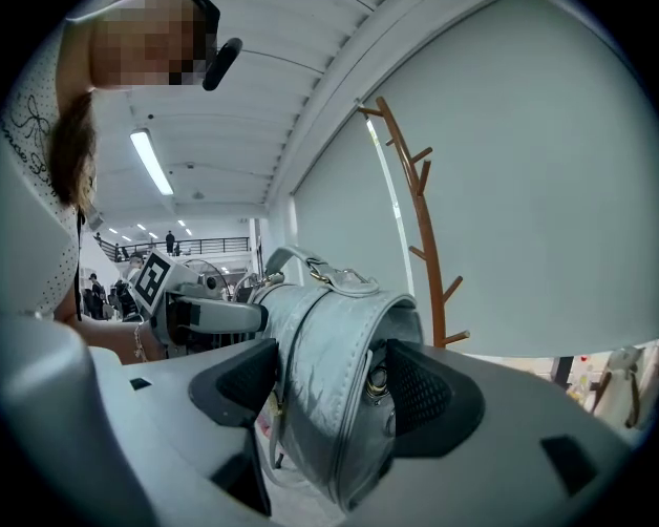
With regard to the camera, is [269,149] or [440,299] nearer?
[440,299]

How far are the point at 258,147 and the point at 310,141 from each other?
2.530ft

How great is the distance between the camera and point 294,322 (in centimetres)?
9.0

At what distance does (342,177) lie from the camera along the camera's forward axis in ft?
4.571

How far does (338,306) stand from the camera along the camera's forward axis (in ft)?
0.289

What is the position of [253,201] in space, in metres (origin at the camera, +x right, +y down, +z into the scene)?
(-1.610, -1.324, 3.042)

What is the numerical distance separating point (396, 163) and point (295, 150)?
1.436 metres

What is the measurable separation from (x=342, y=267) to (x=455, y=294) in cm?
97.8

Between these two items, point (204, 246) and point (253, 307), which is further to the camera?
point (204, 246)

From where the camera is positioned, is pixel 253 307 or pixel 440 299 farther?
pixel 440 299

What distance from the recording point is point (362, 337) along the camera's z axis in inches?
2.62

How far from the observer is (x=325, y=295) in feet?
0.320

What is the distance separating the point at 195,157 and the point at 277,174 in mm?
1240

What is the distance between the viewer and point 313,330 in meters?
0.085

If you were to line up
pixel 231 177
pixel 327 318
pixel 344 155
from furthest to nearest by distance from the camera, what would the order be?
1. pixel 231 177
2. pixel 344 155
3. pixel 327 318

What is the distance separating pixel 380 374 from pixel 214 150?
2643mm

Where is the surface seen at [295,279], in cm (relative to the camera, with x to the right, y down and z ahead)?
(-52.9, 25.2, 241.6)

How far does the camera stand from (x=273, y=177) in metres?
2.444

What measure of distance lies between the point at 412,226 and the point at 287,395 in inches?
39.09

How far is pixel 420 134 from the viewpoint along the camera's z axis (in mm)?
718

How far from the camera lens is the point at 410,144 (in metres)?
0.786

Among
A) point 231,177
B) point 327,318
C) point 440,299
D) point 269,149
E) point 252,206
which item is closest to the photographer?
point 327,318

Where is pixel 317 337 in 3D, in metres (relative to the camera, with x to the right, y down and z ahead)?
(-0.006, 0.040, 0.081)
